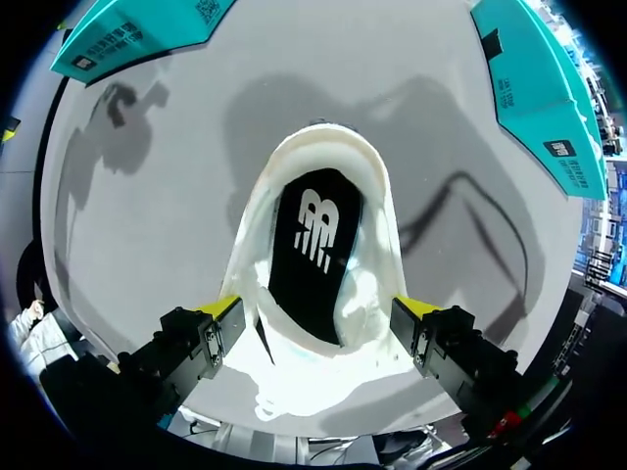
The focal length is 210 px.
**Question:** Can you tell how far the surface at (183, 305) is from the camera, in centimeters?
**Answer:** Measured from the camera, the surface at (183, 305) is 19.7 centimeters away.

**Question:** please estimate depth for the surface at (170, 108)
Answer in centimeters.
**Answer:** The distance between the lens and the surface at (170, 108) is 16.6 centimeters.

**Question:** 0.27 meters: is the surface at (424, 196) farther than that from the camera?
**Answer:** No.

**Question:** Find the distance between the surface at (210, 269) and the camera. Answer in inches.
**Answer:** The z-distance from the camera to the surface at (210, 269) is 7.6 inches.

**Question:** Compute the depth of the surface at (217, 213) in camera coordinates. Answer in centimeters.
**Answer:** Seen from the camera, the surface at (217, 213) lies at a depth of 18.6 centimeters.

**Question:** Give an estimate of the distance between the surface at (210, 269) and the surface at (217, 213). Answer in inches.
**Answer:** The vector from the surface at (210, 269) to the surface at (217, 213) has a length of 2.3 inches.

